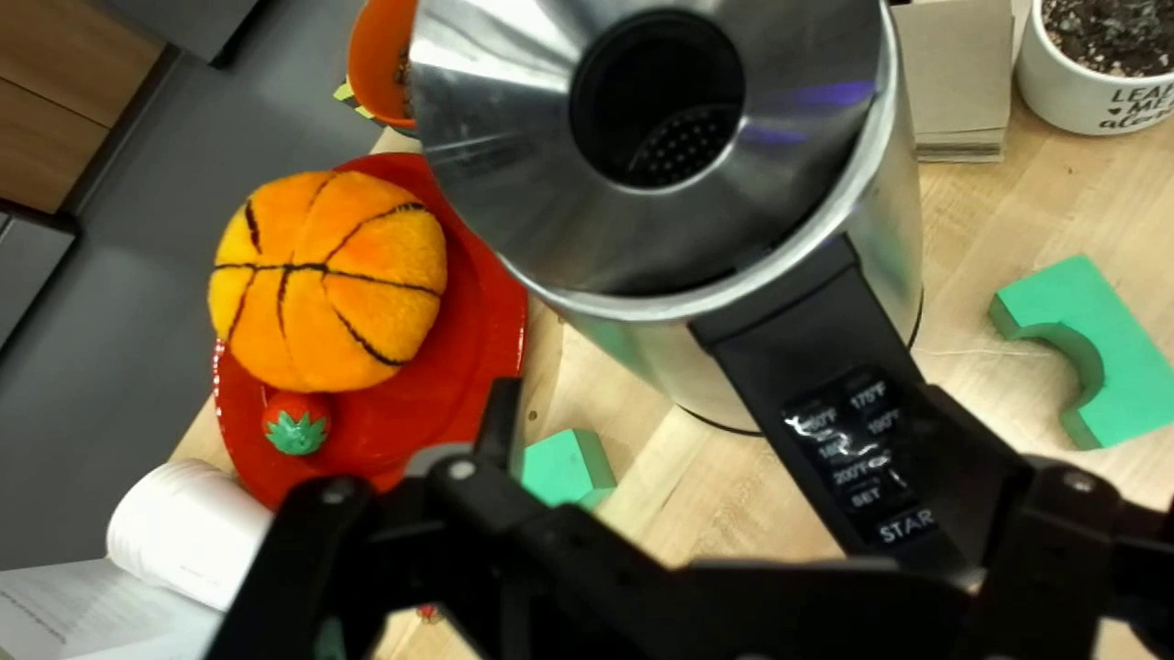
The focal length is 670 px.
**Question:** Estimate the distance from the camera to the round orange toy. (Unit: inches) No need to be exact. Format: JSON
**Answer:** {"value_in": 15}

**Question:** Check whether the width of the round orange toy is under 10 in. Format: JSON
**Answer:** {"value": true}

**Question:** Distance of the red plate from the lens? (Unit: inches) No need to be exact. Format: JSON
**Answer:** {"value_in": 17}

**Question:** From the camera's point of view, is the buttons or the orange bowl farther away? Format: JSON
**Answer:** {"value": "orange bowl"}

